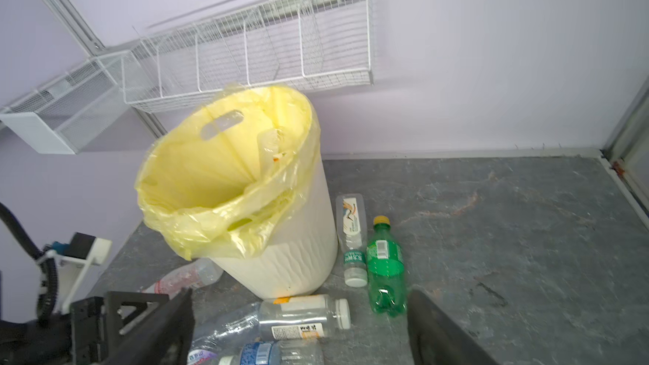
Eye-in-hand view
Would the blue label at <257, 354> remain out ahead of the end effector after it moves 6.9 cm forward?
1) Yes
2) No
1
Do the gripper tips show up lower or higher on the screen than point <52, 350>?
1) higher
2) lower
1
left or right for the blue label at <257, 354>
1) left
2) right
1
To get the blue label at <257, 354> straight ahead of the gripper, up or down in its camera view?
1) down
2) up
1
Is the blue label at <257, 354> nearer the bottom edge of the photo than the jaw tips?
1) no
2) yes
2
